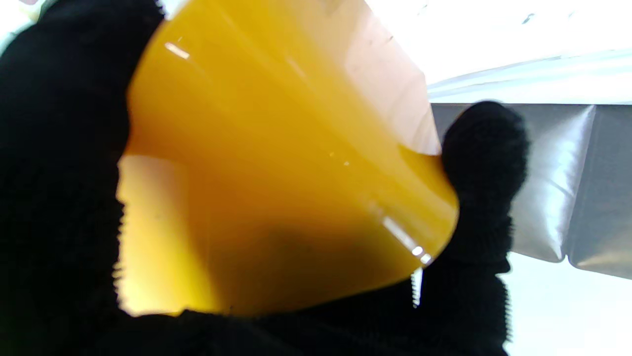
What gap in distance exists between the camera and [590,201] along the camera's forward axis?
309 mm

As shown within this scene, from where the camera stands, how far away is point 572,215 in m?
0.32

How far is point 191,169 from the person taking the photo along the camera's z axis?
0.07m

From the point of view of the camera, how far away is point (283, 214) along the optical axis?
0.237 feet

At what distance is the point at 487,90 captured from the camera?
320 millimetres

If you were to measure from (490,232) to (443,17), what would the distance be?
0.599 feet

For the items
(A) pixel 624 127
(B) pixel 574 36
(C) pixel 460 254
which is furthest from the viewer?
(A) pixel 624 127

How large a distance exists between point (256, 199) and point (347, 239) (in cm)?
2.7

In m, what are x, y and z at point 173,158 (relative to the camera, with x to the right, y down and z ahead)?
(-0.036, -0.006, 0.069)

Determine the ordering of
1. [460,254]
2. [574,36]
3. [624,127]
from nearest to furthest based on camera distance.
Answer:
[460,254]
[574,36]
[624,127]

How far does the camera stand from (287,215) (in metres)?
0.07

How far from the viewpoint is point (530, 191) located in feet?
1.10

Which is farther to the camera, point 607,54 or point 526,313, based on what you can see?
point 526,313

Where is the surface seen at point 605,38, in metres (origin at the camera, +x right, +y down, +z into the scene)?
(0.211, -0.104, 0.189)

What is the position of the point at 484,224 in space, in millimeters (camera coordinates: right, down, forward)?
(54, 13, 84)

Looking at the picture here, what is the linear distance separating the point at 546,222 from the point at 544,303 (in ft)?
0.32

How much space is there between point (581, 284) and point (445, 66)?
298 mm

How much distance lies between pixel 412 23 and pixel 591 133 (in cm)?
27.9

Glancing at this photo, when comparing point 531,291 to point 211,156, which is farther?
point 531,291

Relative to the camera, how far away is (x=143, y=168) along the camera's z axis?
71 millimetres

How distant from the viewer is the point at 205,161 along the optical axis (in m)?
0.07

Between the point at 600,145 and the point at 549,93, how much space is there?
91 mm

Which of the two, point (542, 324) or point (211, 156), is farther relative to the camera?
point (542, 324)
